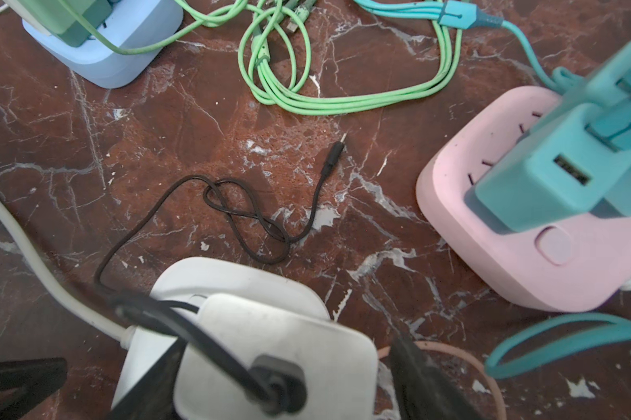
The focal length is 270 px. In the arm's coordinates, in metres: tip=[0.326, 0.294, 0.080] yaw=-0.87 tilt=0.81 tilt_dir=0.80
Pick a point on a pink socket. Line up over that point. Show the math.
Pink socket: at (540, 249)
Going straight down, the gripper lands at: (286, 347)
Error right in the picture: about 0.121 m
Error up in the picture: about 0.034 m
Picture right, in the arm's axes = (cos(yaw), sin(yaw)) = (cos(-0.87), sin(-0.87)) = (0.645, -0.764)
Picture up, in the arm's axes = (-sin(yaw), cos(yaw)) = (0.764, 0.645)
Move = error right * picture right + error up * picture up = 0.121 * (0.645, -0.764) + 0.034 * (0.764, 0.645) = (0.104, -0.071) m
Goal = tip + move = (0.326, 0.294) + (0.104, -0.071) = (0.430, 0.223) m
Distance to move = sqrt(0.104^2 + (-0.071)^2) = 0.126 m
Lined up before the move (within 0.02 m)? 0.126 >= 0.02, so no
